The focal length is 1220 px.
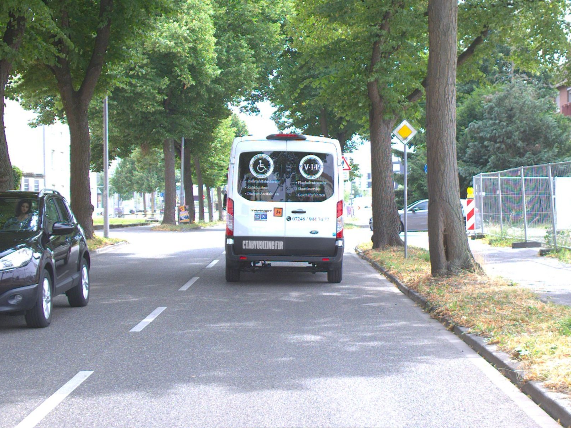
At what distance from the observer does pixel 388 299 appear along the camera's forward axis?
17955mm

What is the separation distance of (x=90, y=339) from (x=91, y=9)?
25013mm

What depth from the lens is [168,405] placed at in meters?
8.74

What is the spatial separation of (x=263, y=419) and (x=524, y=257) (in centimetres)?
1930

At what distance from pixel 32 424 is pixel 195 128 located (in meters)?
52.4

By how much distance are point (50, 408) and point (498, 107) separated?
51688mm

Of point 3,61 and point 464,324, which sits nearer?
point 464,324

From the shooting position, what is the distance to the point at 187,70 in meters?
54.7

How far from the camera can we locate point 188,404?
29.0 ft

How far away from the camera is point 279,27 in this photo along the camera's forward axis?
59.7m

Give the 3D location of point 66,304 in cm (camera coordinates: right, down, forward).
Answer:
(-262, 108, 1465)

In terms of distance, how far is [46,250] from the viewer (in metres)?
14.2

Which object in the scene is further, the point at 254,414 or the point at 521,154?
the point at 521,154

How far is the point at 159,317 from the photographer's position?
15.1 metres

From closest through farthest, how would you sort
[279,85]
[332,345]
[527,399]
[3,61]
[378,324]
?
[527,399] < [332,345] < [378,324] < [3,61] < [279,85]

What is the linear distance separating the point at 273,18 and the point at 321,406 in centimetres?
5397

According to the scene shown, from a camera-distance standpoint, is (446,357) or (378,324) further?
(378,324)

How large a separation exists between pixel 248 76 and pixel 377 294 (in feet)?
133

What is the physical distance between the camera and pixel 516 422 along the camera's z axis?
8.21 metres

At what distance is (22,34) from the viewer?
25.6 meters

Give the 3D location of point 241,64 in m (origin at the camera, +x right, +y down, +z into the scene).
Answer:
(-2.11, -7.17, 58.85)

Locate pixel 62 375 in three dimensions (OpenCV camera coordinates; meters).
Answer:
(-1.85, 1.34, 10.20)

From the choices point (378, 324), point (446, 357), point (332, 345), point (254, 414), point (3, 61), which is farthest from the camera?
point (3, 61)
